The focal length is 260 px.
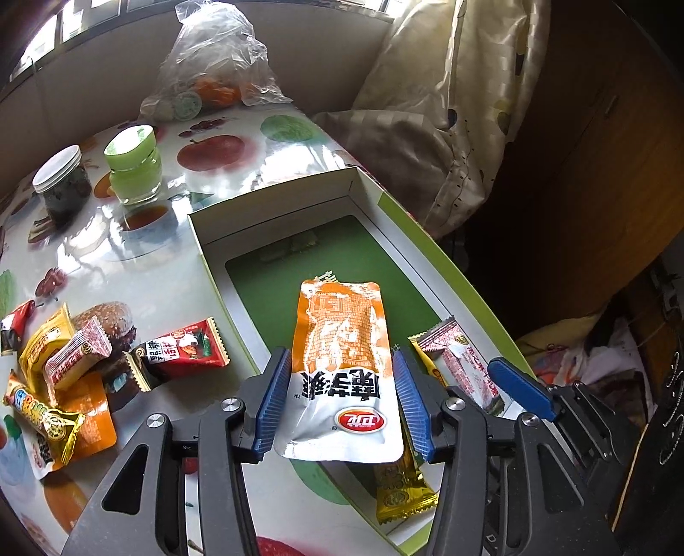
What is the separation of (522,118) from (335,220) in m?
0.520

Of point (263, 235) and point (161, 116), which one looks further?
point (161, 116)

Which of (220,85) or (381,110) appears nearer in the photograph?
(220,85)

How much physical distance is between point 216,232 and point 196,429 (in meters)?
0.147

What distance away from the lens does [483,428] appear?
0.063 m

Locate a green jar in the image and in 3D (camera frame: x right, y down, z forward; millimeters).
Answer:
(132, 167), at (-183, -105, 159)

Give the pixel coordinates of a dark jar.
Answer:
[61, 183]

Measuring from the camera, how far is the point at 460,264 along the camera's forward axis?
0.713 metres

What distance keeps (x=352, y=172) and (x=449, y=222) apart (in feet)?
1.219

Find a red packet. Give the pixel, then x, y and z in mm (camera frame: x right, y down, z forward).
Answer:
[184, 349], at (-90, 36, 130)

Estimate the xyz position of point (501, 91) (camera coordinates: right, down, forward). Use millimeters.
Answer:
(324, -394, 341)

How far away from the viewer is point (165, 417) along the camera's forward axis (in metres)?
0.066

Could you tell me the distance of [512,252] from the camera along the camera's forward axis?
28.75 inches

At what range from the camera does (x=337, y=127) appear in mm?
501

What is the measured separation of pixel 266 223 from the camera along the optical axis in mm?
202

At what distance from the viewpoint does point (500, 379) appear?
0.139 metres

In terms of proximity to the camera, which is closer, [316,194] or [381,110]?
[316,194]

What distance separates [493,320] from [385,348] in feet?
0.304

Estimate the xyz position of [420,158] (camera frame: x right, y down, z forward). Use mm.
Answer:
(170, -272, 488)

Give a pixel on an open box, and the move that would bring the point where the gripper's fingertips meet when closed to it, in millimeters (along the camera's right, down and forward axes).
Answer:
[410,239], offset (56, -73, 72)

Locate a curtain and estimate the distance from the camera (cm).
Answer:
(449, 107), 38.5 cm

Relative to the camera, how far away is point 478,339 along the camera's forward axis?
182 mm

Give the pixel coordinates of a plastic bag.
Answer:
(213, 64)
